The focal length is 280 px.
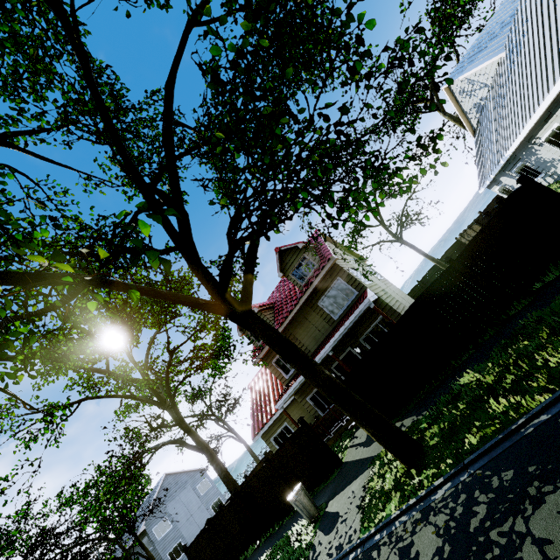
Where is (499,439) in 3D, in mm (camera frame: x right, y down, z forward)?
(3630, 2644, 4637)

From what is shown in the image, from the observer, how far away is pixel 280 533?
10.9 metres

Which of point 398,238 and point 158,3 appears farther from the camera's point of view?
point 398,238

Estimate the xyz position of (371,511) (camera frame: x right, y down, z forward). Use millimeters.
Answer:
(2096, 5305, 6418)

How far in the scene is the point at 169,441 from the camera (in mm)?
19094

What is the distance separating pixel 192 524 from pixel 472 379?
42.8m

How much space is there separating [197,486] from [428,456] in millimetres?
43846

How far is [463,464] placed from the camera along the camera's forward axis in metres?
4.92

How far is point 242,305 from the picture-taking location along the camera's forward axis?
7.99m

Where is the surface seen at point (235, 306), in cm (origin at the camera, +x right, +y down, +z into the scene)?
(-125, 76, 793)

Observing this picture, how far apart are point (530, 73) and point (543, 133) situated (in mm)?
2957

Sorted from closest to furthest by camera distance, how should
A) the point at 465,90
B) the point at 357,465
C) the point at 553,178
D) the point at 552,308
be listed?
1. the point at 552,308
2. the point at 357,465
3. the point at 553,178
4. the point at 465,90

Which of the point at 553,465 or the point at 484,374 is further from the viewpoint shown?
the point at 484,374

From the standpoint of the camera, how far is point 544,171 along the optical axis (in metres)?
15.2

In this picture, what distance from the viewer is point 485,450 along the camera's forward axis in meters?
4.74

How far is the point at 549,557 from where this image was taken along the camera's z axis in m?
2.78

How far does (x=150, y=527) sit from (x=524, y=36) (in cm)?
5064

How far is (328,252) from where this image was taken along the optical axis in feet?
51.5

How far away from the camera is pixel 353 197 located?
551 centimetres

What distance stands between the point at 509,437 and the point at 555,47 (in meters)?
12.0

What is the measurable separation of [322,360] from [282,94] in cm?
1192

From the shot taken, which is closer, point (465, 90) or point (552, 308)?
point (552, 308)

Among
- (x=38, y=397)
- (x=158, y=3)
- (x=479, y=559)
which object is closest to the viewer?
(x=479, y=559)
